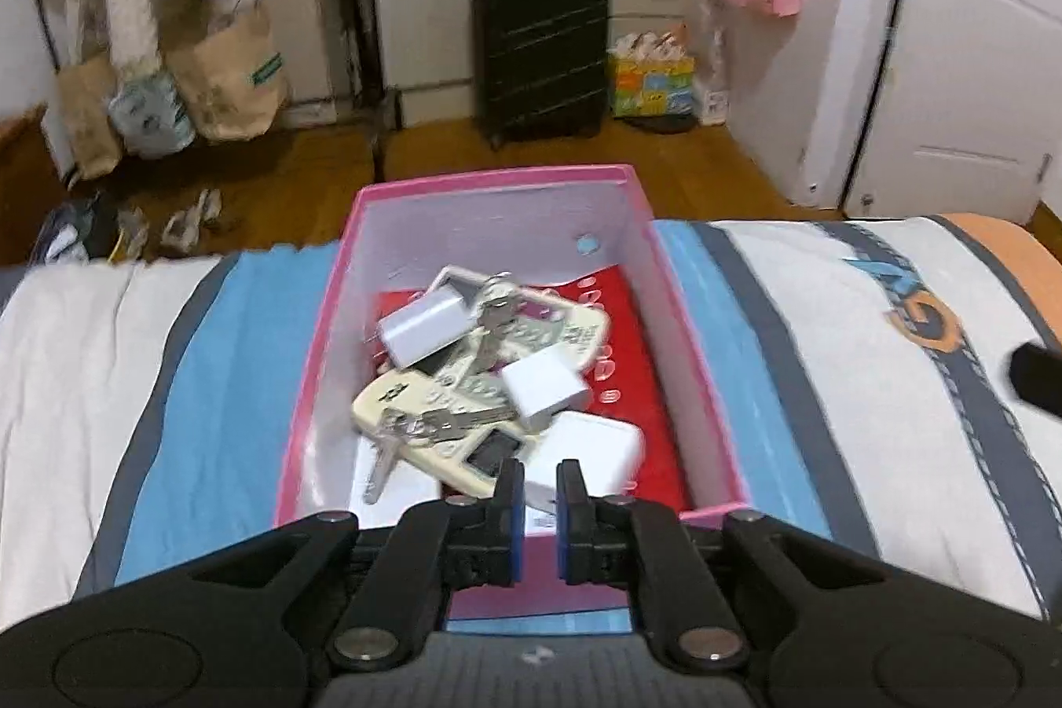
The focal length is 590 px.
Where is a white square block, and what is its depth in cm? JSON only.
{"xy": [542, 385], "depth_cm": 34.6}
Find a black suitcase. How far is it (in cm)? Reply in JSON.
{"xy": [542, 16], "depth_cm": 131.3}
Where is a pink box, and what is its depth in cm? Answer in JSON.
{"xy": [551, 225], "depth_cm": 44.0}
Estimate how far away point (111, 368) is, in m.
0.419
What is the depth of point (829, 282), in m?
0.480
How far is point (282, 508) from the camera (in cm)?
23.2
